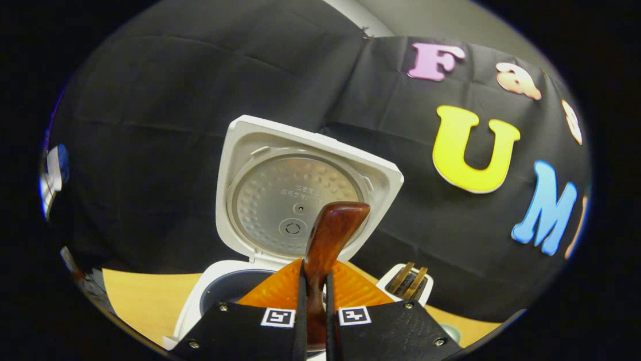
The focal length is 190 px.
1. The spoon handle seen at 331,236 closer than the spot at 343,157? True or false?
True
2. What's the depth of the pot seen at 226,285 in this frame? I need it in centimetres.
Approximately 36.9 centimetres
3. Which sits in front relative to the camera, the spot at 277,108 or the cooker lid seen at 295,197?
The cooker lid seen at 295,197
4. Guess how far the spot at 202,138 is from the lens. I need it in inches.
Approximately 26.7 inches
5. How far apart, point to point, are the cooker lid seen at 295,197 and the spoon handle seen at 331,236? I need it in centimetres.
Approximately 15.8 centimetres
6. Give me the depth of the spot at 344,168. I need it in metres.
Approximately 0.222 metres
